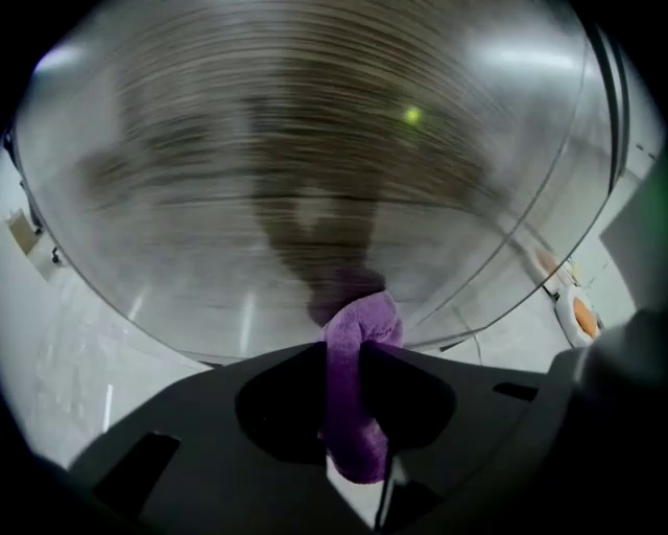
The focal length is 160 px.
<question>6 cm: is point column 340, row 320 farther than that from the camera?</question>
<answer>Yep</answer>
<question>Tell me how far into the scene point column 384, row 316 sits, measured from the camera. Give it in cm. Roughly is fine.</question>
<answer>11 cm</answer>
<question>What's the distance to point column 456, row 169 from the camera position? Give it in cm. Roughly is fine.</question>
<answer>6 cm</answer>
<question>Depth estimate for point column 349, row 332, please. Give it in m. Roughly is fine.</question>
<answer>0.10 m</answer>
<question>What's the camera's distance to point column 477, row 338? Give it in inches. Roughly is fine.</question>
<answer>23 in</answer>
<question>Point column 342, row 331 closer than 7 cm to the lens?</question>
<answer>Nope</answer>
